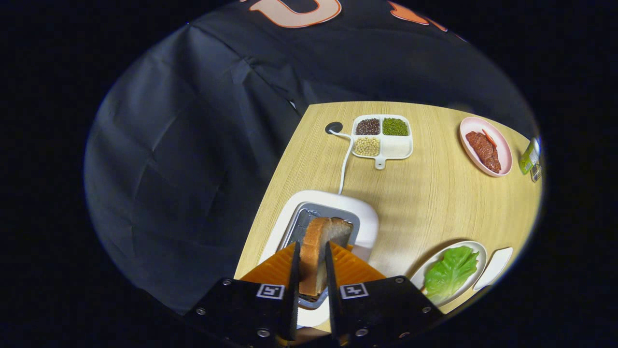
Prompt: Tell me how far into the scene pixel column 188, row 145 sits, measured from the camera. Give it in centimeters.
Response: Estimated at 51.4 cm.

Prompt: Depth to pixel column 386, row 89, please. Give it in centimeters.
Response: Close to 46.9 cm.

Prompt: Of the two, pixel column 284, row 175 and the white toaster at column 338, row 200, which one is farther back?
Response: I'd go with pixel column 284, row 175.

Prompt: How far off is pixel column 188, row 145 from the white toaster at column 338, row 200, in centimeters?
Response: About 69.0 cm, straight-line.

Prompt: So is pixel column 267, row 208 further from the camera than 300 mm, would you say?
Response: yes

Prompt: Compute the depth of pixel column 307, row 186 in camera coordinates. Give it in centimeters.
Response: Roughly 42.3 cm from the viewpoint.

